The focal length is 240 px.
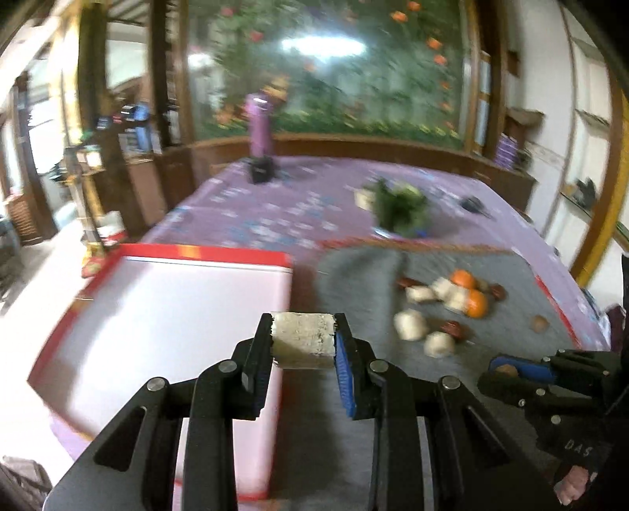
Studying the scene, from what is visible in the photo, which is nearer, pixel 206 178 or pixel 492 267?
pixel 492 267

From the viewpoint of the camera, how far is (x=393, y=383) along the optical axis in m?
0.070

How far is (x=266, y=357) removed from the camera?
0.089 metres

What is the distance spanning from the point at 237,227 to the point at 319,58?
1261 mm

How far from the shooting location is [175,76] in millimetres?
1014

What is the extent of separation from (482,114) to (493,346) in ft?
5.776

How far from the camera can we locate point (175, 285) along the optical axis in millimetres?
273

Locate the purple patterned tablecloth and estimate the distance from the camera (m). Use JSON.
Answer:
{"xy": [275, 212], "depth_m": 0.444}

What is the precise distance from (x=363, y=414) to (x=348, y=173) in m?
0.633

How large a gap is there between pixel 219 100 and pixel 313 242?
1.358m

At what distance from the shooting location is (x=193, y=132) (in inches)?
50.40

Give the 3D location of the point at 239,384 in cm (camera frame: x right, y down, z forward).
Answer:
(-2.2, 4.5, 7.6)

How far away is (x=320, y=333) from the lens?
0.108 m

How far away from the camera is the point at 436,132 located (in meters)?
1.205

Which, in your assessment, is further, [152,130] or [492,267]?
[152,130]

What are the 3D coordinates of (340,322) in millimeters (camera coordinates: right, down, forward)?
(18, 31, 111)

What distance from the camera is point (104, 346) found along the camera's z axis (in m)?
0.184

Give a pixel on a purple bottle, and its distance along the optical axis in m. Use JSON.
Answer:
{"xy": [260, 126], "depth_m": 0.560}

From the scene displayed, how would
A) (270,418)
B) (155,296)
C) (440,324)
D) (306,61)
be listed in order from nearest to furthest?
(270,418)
(440,324)
(155,296)
(306,61)
